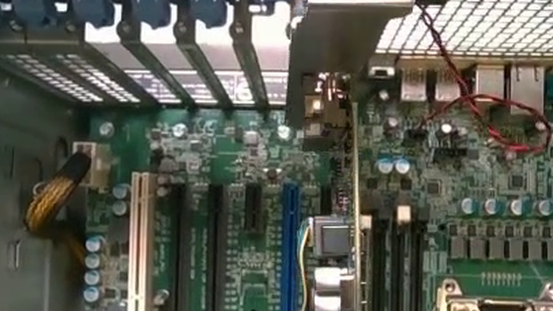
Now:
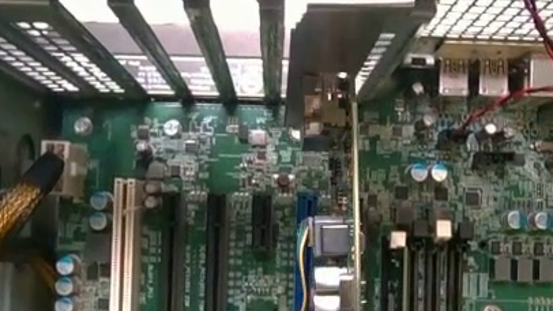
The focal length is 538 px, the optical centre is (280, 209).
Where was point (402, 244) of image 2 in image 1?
[368, 226]
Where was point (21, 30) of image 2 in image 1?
[58, 60]
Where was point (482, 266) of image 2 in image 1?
[442, 246]
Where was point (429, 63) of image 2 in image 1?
[390, 74]
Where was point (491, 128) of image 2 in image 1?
[446, 128]
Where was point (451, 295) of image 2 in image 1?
[413, 269]
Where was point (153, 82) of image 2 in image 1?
[164, 92]
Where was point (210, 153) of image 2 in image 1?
[211, 151]
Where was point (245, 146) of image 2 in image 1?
[240, 145]
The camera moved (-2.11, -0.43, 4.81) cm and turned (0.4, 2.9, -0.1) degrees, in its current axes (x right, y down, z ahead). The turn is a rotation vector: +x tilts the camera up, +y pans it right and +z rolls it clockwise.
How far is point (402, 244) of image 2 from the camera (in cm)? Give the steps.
Match in image 1: (368, 226)
Lens distortion: small
Corrected for the turn = (368, 226) rotated by (-0.4, -2.9, 0.1) degrees = (340, 230)
Disparity in x = 340 − 402 = -62 px
Pixels from centre = 340 − 280 = 60 px
Depth = (focal length × move right − pixels from centre × move ahead) / disparity = (538 × (-2.11) − 60 × 4.81) / (-62) = (-1135.18 − 288.6) / (-62) = -1423.78 / (-62) = 23.0 cm
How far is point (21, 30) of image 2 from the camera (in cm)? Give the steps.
Match in image 1: (58, 60)
Lens distortion: small
Corrected for the turn = (58, 60) rotated by (-0.4, -2.9, 0.1) degrees = (26, 60)
Disparity in y = 60 − 30 = 30 px
Pixels from centre = 60 − 209 = -149 px
Depth = (focal length × move down − pixels from centre × move ahead) / disparity = (538 × (-0.43) − (-149) × 4.81) / 30 = (-231.34 − (-716.69)) / 30 = 485.35 / 30 = 16.2 cm
